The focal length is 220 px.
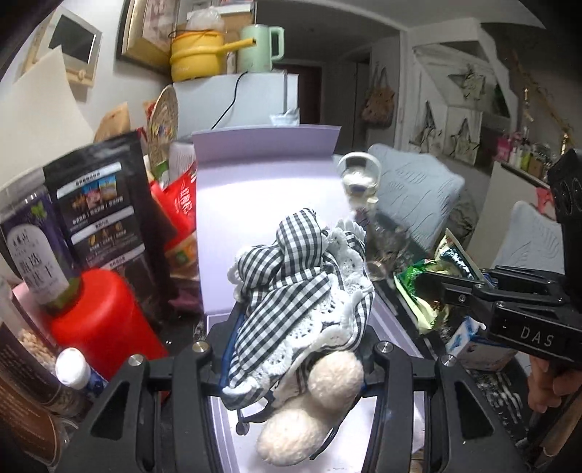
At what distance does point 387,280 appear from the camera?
0.392 metres

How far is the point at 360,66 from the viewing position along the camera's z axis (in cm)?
212.7

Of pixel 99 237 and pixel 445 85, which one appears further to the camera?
pixel 445 85

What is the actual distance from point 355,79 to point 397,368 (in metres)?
3.318

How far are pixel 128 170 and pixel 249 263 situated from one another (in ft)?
0.701

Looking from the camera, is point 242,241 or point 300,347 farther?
point 242,241

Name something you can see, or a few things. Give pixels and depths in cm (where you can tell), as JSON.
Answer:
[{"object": "yellow pot", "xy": [198, 55]}, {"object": "black snack pouch", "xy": [106, 215], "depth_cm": 18.3}, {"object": "white fridge", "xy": [262, 98], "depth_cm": 73.9}, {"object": "pale green kettle", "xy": [260, 47]}, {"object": "gingham doll", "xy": [302, 287], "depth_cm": 8.2}, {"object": "red canister", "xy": [100, 320]}]

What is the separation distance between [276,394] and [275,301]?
3.6 cm

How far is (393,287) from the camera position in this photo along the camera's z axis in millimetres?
376

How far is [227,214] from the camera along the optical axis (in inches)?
11.33

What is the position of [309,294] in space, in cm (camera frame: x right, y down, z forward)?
(0.7, 1.8, 8.0)

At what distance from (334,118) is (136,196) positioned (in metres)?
3.510

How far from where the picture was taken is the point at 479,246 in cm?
125.9

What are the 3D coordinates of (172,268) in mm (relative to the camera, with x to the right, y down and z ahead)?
(-160, 31, 276)

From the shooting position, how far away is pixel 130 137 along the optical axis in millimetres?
187

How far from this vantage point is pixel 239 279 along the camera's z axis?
0.337 ft

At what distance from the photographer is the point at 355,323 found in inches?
3.22

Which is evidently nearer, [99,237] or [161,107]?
[99,237]
